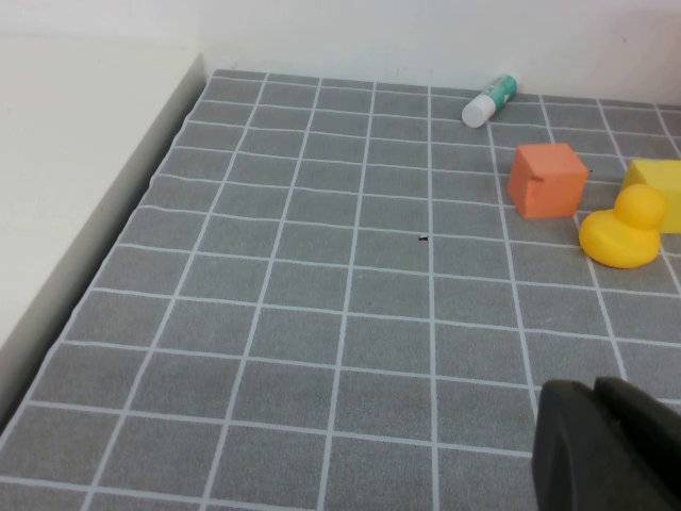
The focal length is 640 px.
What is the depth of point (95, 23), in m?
0.599
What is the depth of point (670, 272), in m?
0.401
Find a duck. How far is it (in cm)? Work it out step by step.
Position in the image: (618, 236)
Endpoints: (614, 267), (628, 187)
Size in pixels = √((628 − 614)² + (267 − 187)²) = 81 px
True size ≈ 5.0 cm
Distance from the camera = focal length × true size ÷ size in pixels = 640 × 5.0 ÷ 81 = 39.5 cm
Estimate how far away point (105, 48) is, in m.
0.602
